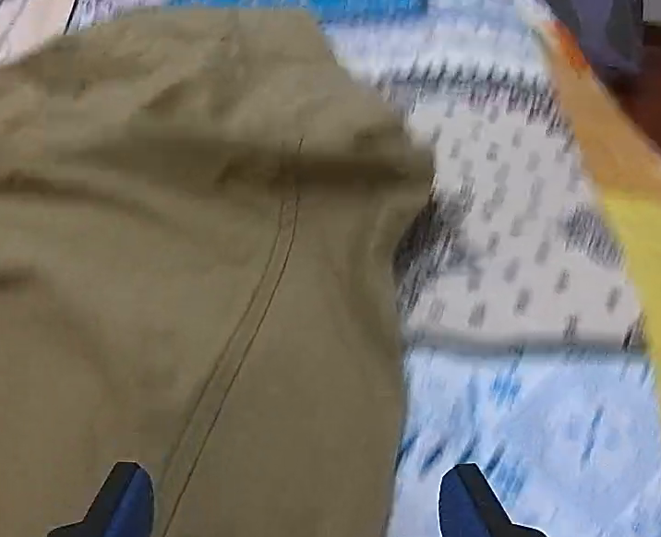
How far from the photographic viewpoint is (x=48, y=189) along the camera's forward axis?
0.254 metres

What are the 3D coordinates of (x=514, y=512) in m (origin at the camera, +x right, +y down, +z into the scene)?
(0.062, 0.079, 0.170)

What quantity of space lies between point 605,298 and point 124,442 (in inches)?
7.73

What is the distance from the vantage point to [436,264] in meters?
0.252

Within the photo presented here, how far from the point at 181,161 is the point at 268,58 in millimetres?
135

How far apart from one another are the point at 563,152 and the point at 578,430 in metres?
0.180

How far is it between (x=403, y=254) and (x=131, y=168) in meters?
0.132

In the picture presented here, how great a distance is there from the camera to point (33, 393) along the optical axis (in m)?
0.168

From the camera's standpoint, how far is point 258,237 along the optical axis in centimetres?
24.1

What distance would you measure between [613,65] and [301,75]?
125.2cm

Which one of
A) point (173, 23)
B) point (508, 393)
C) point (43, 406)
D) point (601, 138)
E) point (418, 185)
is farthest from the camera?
point (173, 23)

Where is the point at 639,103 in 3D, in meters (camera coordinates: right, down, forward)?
(0.808, -0.451, 1.298)

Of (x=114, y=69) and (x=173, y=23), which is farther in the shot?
(x=173, y=23)

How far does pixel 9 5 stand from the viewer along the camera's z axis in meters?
0.680

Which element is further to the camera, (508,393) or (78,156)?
(78,156)

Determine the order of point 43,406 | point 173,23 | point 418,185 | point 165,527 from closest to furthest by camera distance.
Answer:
point 165,527 < point 43,406 < point 418,185 < point 173,23

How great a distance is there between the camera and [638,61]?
4.162ft

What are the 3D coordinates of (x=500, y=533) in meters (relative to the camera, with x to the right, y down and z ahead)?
(0.029, 0.043, 0.083)

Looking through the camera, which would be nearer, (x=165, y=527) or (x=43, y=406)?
(x=165, y=527)

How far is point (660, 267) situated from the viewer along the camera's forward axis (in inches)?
9.84

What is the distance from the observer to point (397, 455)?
0.597 ft

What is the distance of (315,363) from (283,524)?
6.0 centimetres

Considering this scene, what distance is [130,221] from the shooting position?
0.243 metres
